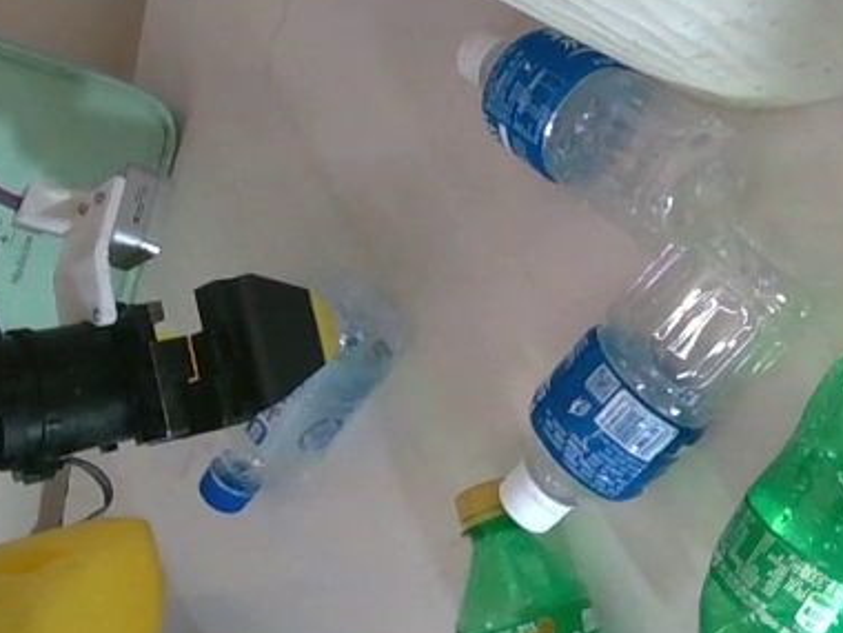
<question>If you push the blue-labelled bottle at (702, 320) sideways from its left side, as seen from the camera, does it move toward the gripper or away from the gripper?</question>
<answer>away from the gripper</answer>
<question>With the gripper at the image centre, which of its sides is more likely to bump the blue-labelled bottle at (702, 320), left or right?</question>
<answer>right</answer>
